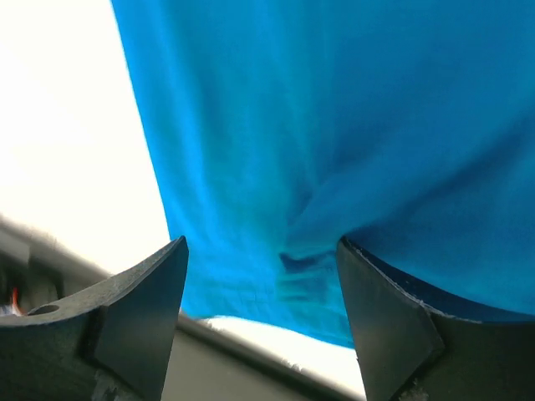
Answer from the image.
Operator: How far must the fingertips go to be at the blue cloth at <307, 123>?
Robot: 0.058 m.
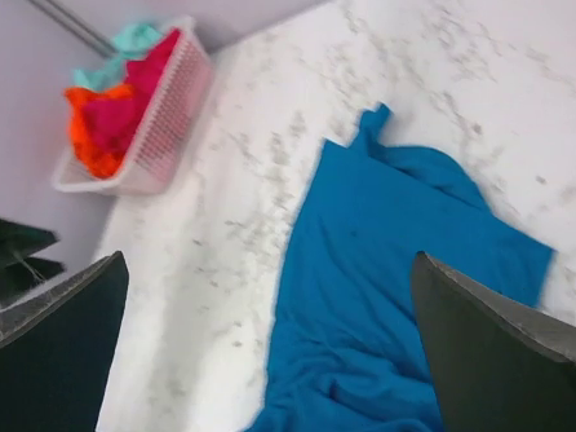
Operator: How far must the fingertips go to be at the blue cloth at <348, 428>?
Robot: 0.358 m.
